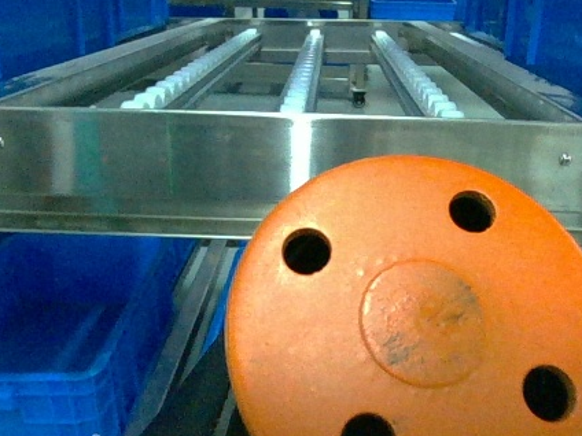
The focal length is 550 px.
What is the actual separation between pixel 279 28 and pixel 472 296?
133.3 cm

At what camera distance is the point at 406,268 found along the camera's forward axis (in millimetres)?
66

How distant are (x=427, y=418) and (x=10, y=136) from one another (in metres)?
0.415

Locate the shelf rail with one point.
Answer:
(73, 167)

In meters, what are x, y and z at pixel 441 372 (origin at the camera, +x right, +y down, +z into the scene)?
(0.017, 0.018, 0.064)

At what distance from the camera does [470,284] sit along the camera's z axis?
6.5 centimetres

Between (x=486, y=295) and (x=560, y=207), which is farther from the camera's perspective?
(x=560, y=207)

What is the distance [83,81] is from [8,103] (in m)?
0.166

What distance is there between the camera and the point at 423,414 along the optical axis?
63mm

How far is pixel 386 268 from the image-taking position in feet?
0.216

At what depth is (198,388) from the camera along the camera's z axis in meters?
0.076

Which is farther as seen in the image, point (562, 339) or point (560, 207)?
point (560, 207)

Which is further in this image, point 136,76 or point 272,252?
point 136,76

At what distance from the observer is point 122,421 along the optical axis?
32.92 inches

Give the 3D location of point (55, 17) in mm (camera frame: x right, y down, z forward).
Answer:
(-289, -247, 679)

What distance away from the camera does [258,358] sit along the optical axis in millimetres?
65

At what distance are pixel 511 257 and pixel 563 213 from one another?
0.384 m

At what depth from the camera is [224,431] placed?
0.081 m
